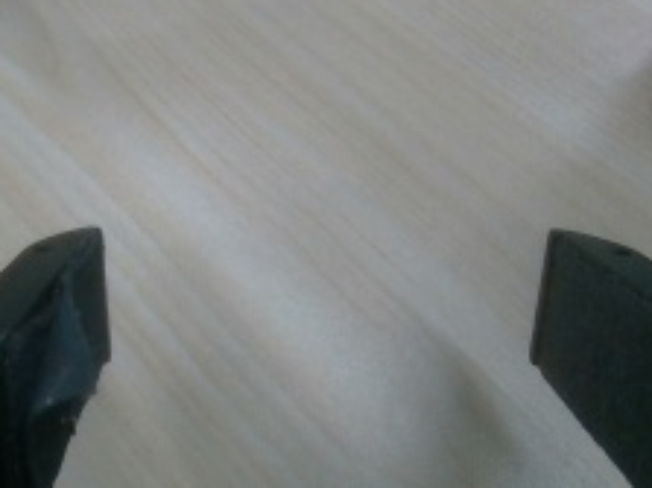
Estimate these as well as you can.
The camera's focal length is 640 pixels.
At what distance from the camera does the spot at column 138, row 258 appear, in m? 0.127 meters
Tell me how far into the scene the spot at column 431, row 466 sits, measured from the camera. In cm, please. 11.3 centimeters
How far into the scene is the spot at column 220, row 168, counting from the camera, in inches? 5.5 inches
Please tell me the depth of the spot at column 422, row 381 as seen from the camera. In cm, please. 12.1 centimeters
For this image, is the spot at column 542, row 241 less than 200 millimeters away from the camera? Yep
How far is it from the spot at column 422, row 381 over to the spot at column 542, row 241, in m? 0.041 meters
